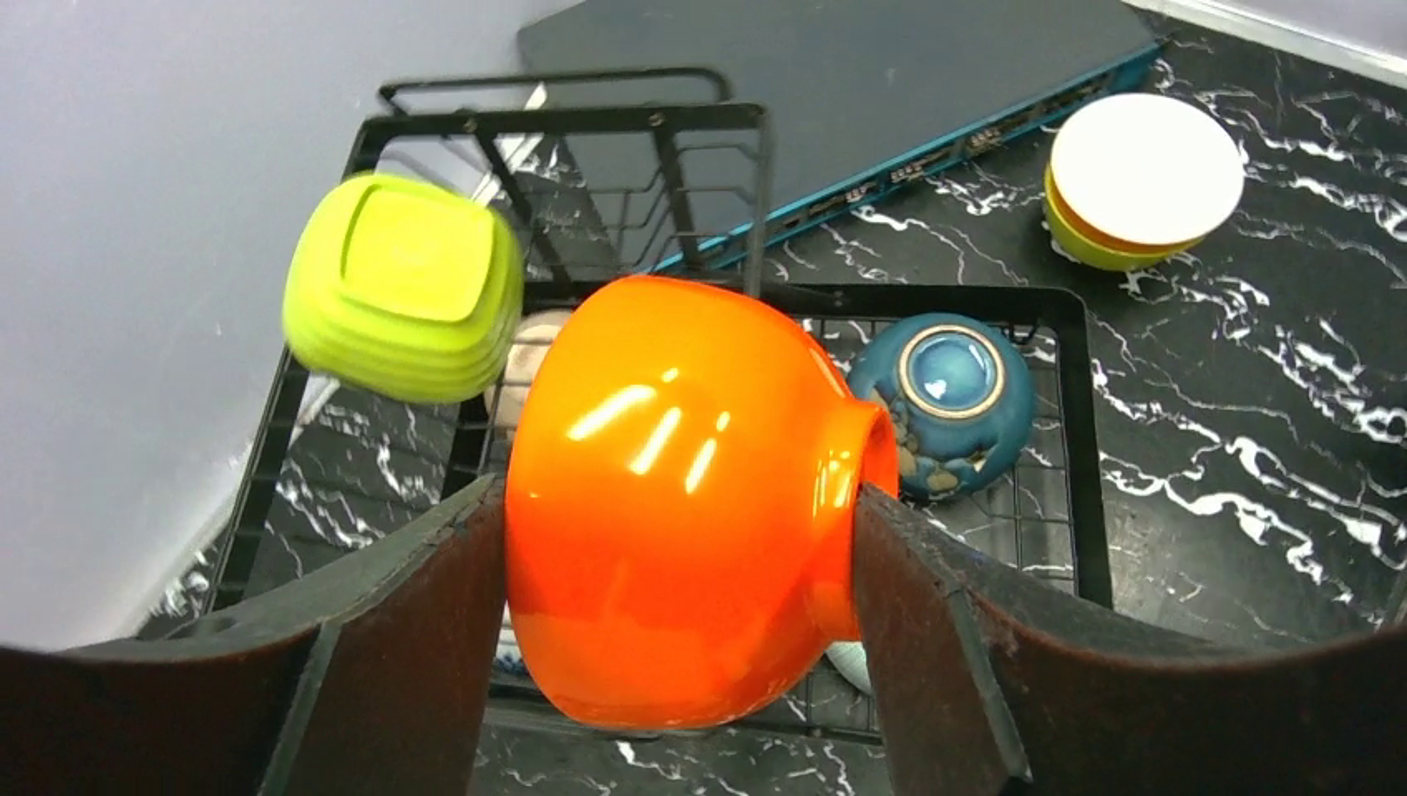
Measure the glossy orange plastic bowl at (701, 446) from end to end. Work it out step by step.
Actual size ≈ 8.9 cm
Edge pixels: (637, 726), (749, 299)
Size in pixels = √((749 − 637)² + (726 − 299)²) = 441 px
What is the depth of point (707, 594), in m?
0.127
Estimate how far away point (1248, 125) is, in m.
0.551
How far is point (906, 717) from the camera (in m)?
0.070
